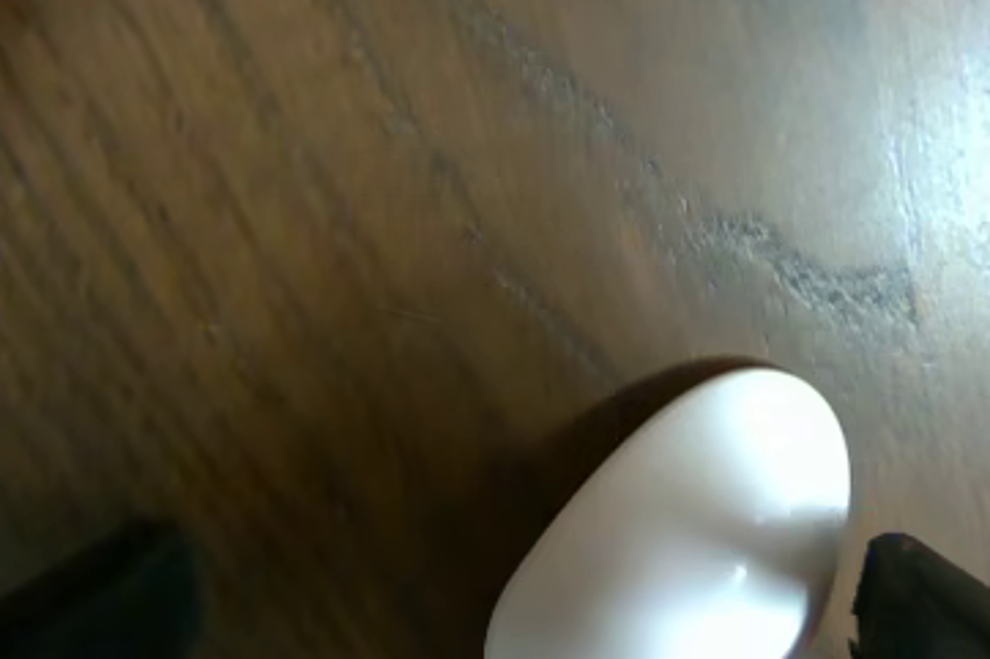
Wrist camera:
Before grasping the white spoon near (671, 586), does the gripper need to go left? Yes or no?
no
